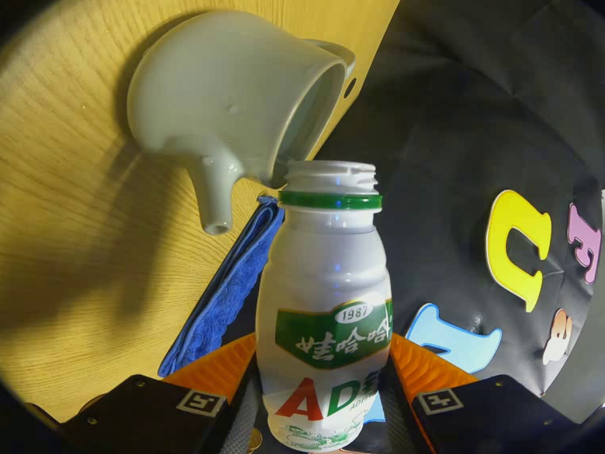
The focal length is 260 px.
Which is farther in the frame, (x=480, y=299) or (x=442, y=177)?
(x=442, y=177)

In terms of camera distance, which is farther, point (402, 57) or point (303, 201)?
point (402, 57)

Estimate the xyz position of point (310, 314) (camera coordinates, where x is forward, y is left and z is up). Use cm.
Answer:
(7.6, -0.2, -3.1)

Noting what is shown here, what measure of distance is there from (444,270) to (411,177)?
0.741 ft

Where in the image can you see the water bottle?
(324,305)

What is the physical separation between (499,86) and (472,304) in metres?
0.71

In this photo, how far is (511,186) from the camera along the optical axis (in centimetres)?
46.2

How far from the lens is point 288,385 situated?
8.5cm

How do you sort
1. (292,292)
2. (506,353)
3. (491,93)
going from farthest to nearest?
(491,93) > (506,353) > (292,292)

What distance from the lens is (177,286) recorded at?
0.612 feet

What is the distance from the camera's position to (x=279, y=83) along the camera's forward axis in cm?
4.7

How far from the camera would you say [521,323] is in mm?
400

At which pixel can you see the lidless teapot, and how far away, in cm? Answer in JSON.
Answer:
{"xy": [233, 101], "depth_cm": 4.8}

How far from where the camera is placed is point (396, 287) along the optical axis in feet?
1.41

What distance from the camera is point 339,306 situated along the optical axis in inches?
3.00

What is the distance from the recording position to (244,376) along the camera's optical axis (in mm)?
89

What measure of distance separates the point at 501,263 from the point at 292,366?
55.4cm

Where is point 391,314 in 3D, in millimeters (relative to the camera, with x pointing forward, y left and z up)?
(92, -35, -40)

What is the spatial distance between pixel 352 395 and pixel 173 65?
0.468 ft
